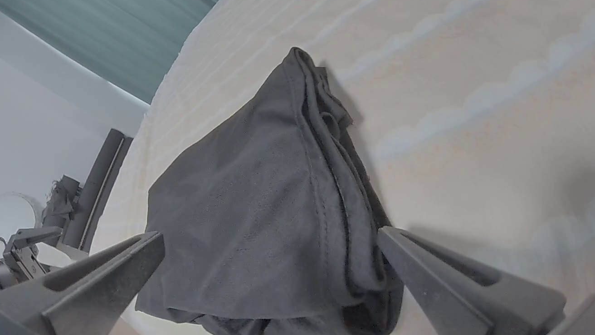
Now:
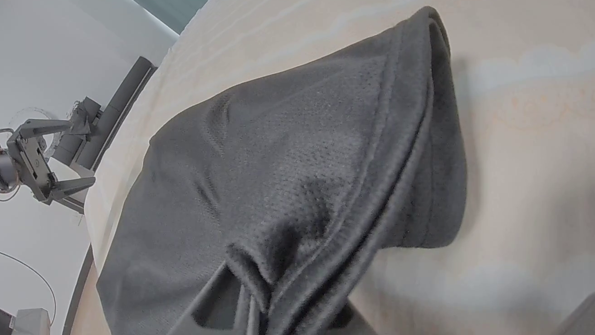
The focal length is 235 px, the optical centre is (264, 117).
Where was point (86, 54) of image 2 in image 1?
[58, 133]
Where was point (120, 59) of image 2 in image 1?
[92, 135]
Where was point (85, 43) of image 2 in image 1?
[55, 122]
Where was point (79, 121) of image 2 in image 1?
[60, 200]
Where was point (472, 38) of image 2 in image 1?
[355, 46]
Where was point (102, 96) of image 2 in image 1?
[79, 173]
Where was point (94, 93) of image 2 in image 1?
[70, 171]
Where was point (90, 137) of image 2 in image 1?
[74, 215]
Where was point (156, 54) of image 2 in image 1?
[126, 124]
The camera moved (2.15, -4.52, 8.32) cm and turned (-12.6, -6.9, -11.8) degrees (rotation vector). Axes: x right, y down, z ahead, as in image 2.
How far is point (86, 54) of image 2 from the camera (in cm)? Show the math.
In image 1: (58, 133)
Lens distortion: too large to triangulate
Depth by eye ≈ 192.1 cm
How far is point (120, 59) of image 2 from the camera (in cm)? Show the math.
In image 1: (92, 135)
Lens distortion: too large to triangulate
Depth by eye ≈ 211.7 cm
